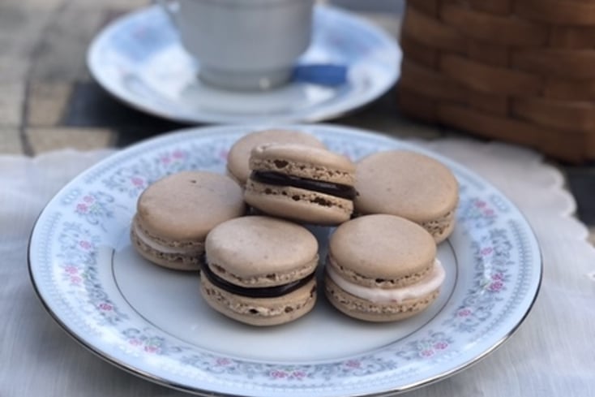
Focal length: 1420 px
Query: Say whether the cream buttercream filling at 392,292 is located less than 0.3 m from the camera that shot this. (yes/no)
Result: no
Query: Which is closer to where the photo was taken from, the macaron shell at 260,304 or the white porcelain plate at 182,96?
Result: the macaron shell
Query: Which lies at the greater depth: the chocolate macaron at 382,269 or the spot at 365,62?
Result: the spot at 365,62
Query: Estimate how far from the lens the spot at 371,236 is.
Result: about 54.5 cm
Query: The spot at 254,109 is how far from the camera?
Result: about 72.3 cm
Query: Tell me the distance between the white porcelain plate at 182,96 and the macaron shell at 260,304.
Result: about 23.0 cm
